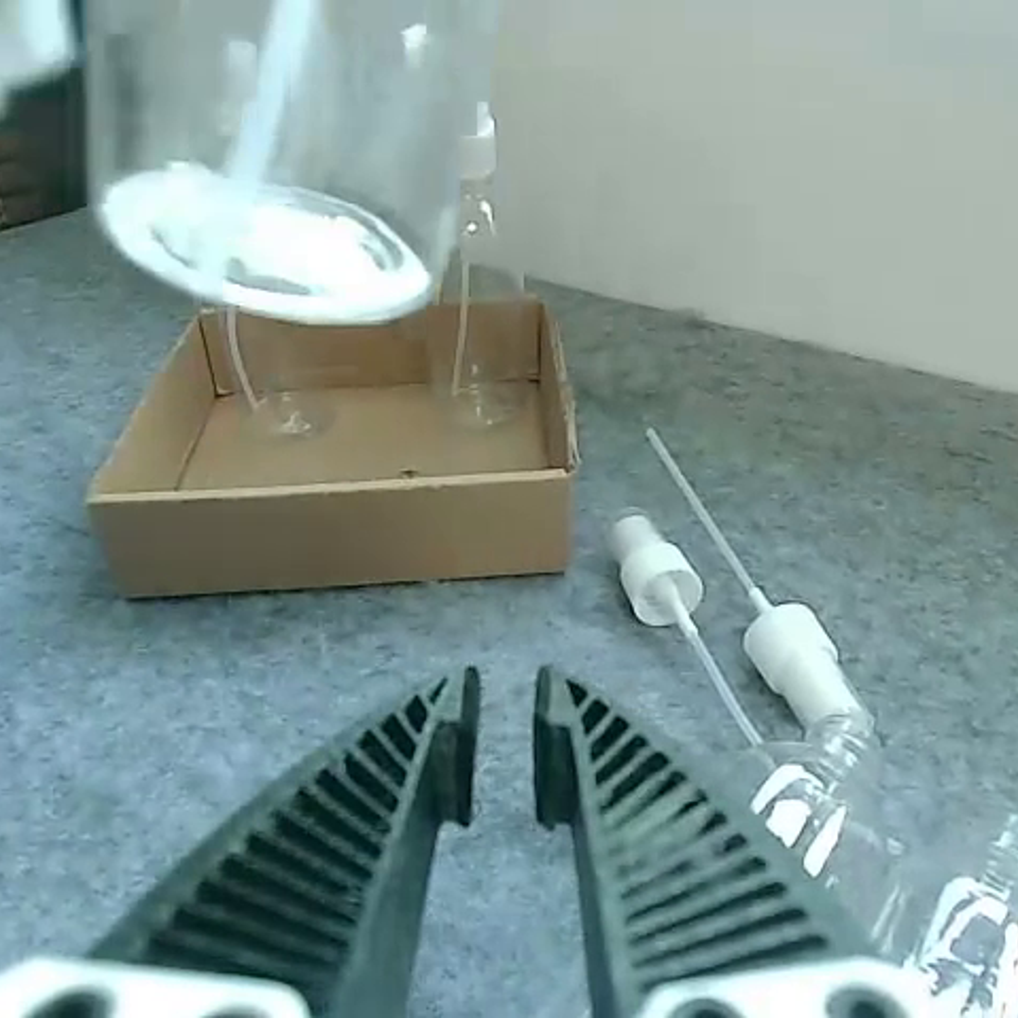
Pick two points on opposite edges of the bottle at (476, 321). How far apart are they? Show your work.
Real size ≈ 12.1 cm
Endpoints: (473, 132), (479, 427)
Apparent size = √((479 − 473)² + (427 − 132)²) = 295 px
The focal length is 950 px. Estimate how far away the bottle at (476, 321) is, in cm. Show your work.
Depth = focal length × real size ÷ apparent size = 950 × 12.1 ÷ 295 = 39.0 cm
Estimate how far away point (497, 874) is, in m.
0.233
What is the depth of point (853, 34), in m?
0.393
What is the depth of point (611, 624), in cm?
30.7
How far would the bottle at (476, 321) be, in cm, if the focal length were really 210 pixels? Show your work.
Depth = focal length × real size ÷ apparent size = 210 × 12.1 ÷ 295 = 8.6 cm
